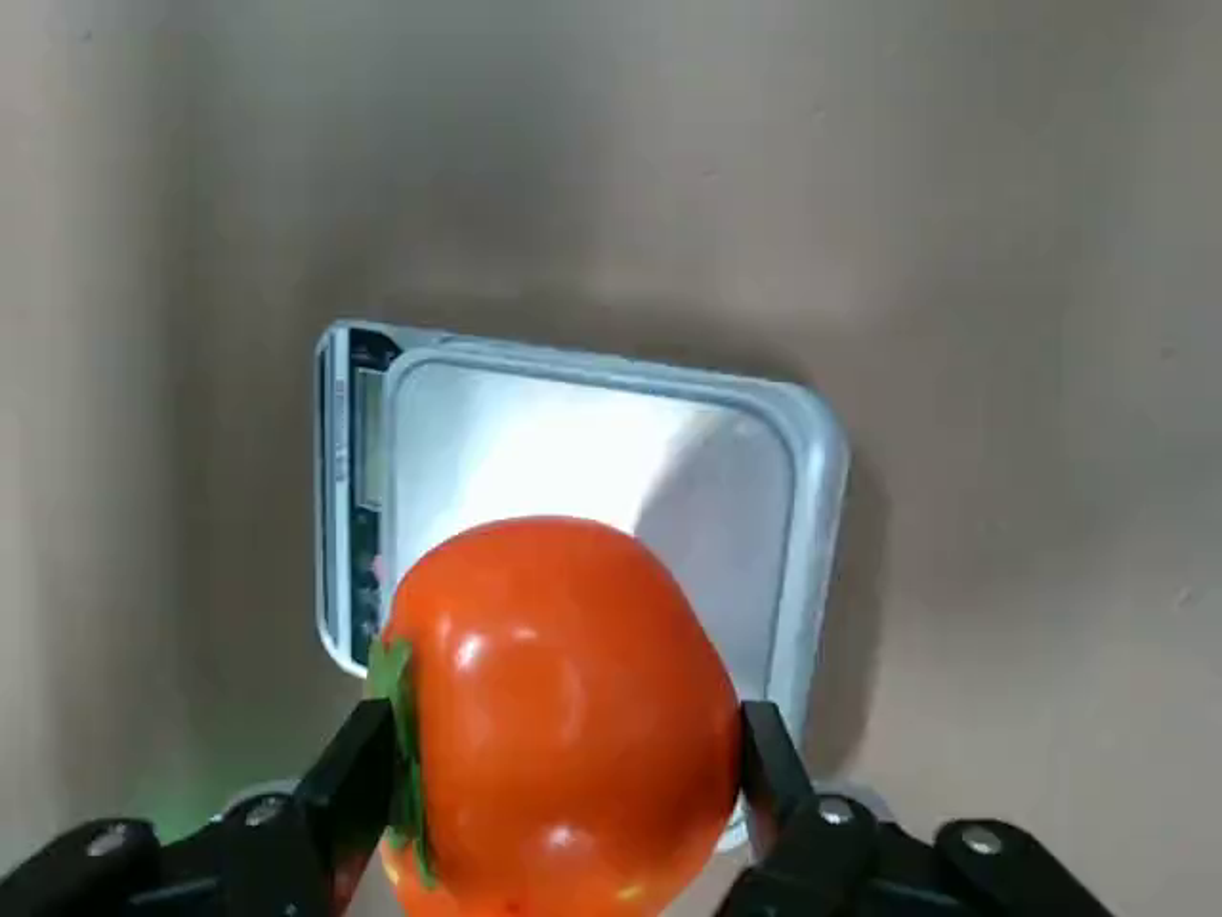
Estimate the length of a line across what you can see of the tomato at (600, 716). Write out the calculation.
Actual size ≈ 5.7 cm
Edges: (417, 718), (738, 715)
Size in the image = √((738 - 417)² + (718 - 715)²) = 321 px
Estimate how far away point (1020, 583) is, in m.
0.201
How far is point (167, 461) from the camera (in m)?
0.369
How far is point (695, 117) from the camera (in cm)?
21.6
